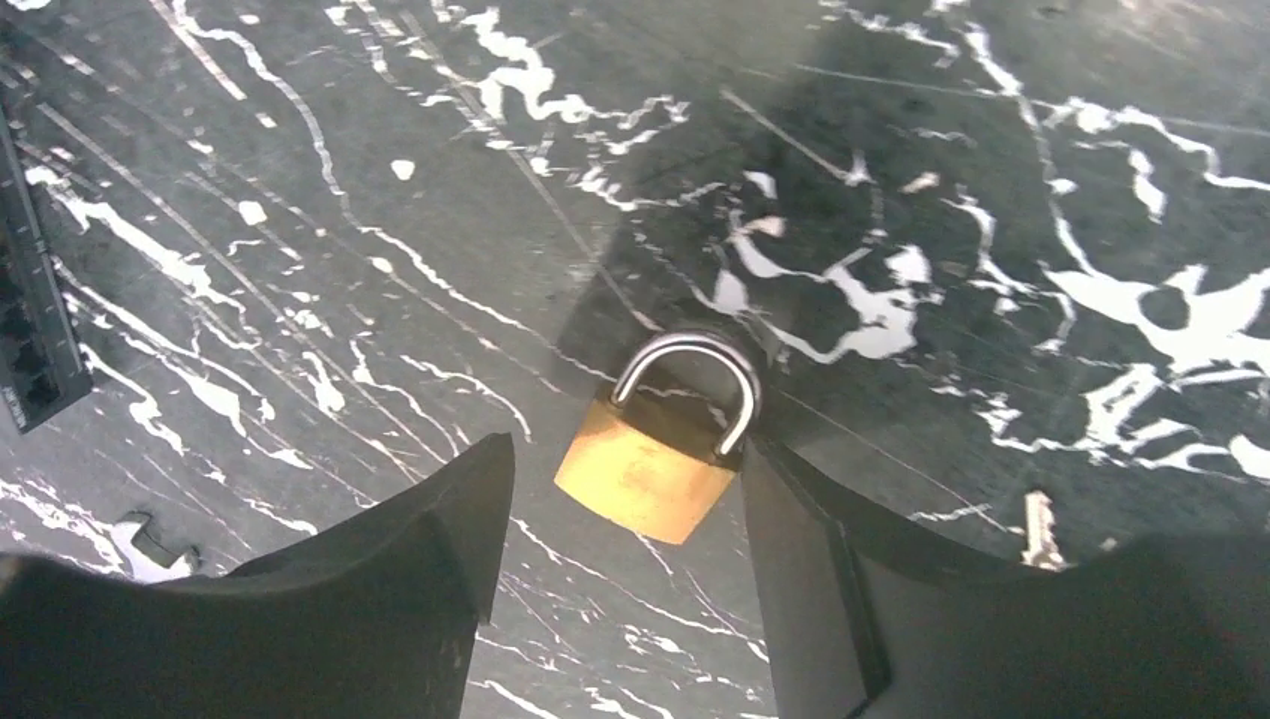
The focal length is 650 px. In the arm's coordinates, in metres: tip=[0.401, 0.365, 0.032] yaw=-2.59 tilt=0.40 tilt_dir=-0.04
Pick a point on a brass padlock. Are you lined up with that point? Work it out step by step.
Brass padlock: pixel (646, 483)
Spot straight below the gripper: (601, 442)
Error right in the picture ≈ 0.012 m
Error up in the picture ≈ -0.004 m
Picture right, in the arm's axes = (cos(yaw), sin(yaw)) = (cos(-2.59), sin(-2.59)) = (-0.852, -0.524)
Picture up, in the arm's axes = (-sin(yaw), cos(yaw)) = (0.524, -0.852)
Move = error right × picture right + error up × picture up = 0.012 × (-0.852, -0.524) + (-0.004) × (0.524, -0.852) = (-0.012, -0.003) m
Goal = tip + move = (0.401, 0.365) + (-0.012, -0.003) = (0.389, 0.362) m
Distance to move = √((-0.012)² + (-0.003)²) = 0.012 m
Lined up (within 0.02 m)? 0.012 < 0.02, so yes
